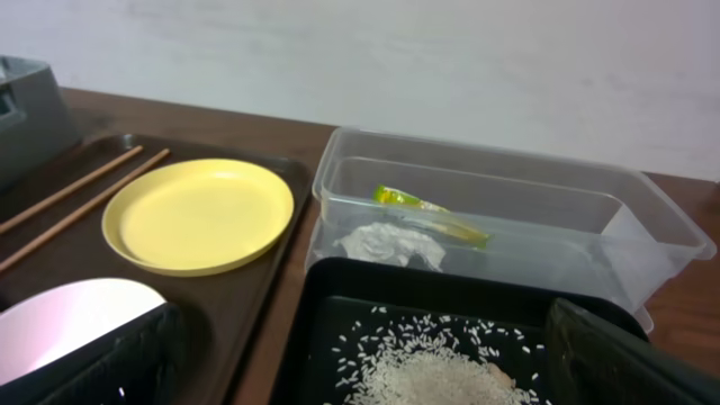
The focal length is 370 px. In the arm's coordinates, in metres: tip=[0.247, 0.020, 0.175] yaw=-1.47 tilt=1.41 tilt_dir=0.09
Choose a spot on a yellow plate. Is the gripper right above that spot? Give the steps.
Yellow plate: at (196, 218)
Spot straight below the gripper: below the image
Gap right in the image ≈ -0.160 m
Gap up in the image ≈ 0.249 m
Image right, in the arm's axes = (cos(yaw), sin(yaw)) = (cos(-1.47), sin(-1.47)) = (0.101, -0.995)
Image up, in the arm's axes = (-sin(yaw), cos(yaw)) = (0.995, 0.101)
Move = gap right · image right + gap up · image up = -0.160 · (0.101, -0.995) + 0.249 · (0.995, 0.101) = (0.232, 0.184) m
Goal = tip + move = (0.247, 0.020) + (0.232, 0.184) = (0.479, 0.204) m
Distance to move = √(0.232² + 0.184²) = 0.296 m
Lined up (within 0.02 m)? 0.296 ≥ 0.02, so no
